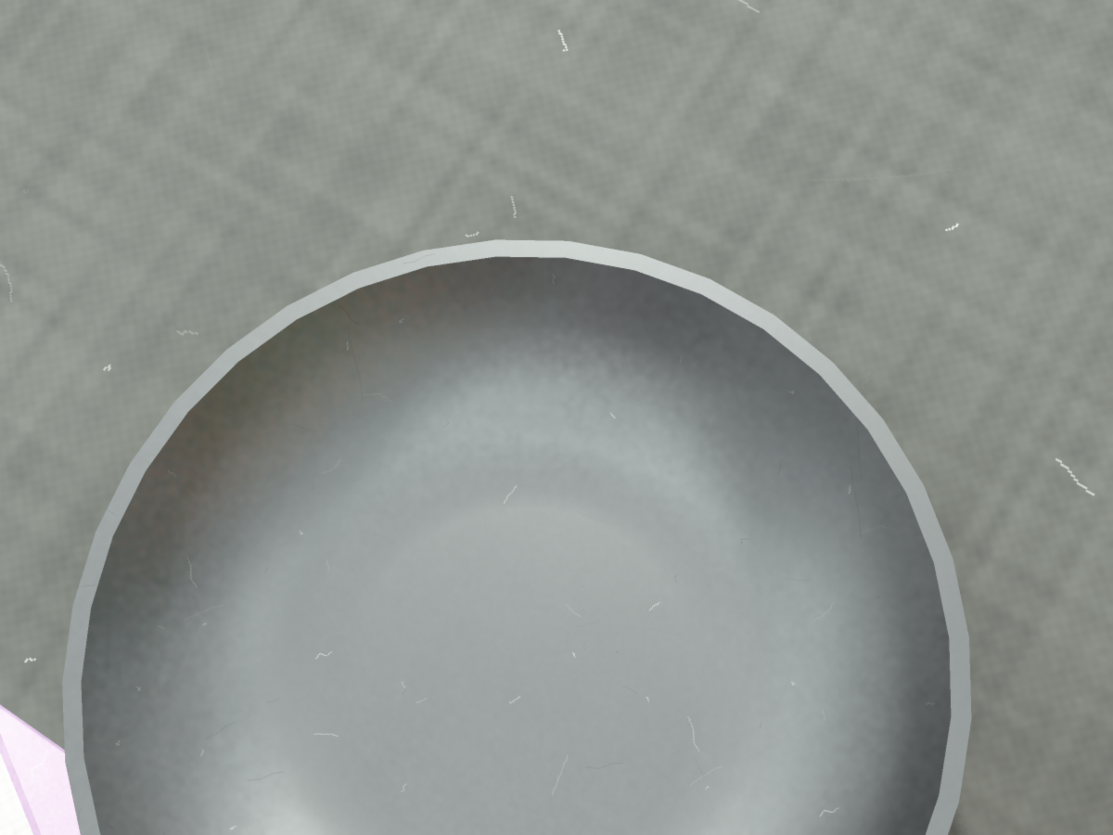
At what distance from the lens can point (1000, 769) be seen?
257 mm

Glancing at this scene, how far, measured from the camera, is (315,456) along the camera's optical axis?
27.0 cm

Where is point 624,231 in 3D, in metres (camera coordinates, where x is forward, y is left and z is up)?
(0.289, -0.013, 0.034)

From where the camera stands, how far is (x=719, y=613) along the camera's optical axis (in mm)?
263

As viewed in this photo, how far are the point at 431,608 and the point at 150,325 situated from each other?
0.252ft

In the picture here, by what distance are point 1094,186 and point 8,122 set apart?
206 mm

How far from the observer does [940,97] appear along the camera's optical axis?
0.292 meters

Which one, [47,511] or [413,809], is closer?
[413,809]

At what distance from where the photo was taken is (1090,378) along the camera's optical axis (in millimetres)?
275

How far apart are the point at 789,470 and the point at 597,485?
0.111 ft

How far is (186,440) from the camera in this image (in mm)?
258

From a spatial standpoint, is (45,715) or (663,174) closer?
(45,715)

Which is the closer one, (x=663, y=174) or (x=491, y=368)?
(x=491, y=368)

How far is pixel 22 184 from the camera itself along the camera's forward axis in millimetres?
301

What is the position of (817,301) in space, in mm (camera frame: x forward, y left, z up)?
(282, -47, 21)

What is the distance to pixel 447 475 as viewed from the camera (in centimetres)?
27.4

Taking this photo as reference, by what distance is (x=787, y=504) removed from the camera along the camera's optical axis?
0.261 m

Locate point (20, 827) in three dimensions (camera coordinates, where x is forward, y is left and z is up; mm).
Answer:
(1194, 409, -313)

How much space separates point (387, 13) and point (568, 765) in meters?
0.149

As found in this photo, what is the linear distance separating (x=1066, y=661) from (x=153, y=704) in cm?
15.1
